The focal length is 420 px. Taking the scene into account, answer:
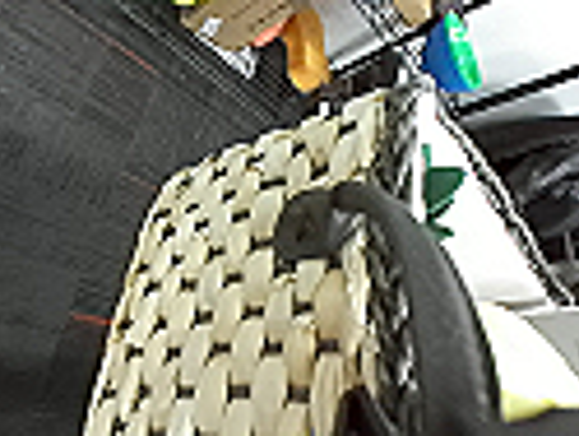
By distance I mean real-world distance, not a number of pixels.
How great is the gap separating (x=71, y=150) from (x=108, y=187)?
0.343 feet

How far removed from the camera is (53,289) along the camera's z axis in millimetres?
821

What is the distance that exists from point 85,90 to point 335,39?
2.328 feet

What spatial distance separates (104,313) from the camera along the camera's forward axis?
34.79 inches

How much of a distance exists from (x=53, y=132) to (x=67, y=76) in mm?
135

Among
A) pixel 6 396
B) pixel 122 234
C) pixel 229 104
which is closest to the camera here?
pixel 6 396

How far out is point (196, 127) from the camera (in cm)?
116.1

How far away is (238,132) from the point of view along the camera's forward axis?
1.27 metres

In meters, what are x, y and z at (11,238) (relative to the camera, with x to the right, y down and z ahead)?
(-0.512, 0.039, 0.787)

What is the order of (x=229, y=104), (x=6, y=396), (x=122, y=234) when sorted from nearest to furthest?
(x=6, y=396) < (x=122, y=234) < (x=229, y=104)

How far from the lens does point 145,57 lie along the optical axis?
42.50 inches

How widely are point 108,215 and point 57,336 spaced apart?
26.7cm

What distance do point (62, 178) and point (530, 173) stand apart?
3.724 ft

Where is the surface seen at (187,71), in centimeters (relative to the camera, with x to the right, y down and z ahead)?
(-28.0, -40.3, 117.2)

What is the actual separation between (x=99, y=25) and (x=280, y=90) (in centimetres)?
61.8

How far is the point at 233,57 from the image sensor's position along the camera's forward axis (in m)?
1.25

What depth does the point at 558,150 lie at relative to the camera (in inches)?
42.35

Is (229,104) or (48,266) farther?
(229,104)

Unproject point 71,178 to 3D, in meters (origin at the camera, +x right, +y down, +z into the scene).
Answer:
(-0.453, -0.082, 0.889)

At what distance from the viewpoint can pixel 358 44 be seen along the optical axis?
125.0 centimetres

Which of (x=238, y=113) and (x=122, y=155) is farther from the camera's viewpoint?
(x=238, y=113)

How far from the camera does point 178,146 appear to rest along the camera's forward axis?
3.624 feet

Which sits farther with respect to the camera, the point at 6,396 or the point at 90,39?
the point at 90,39
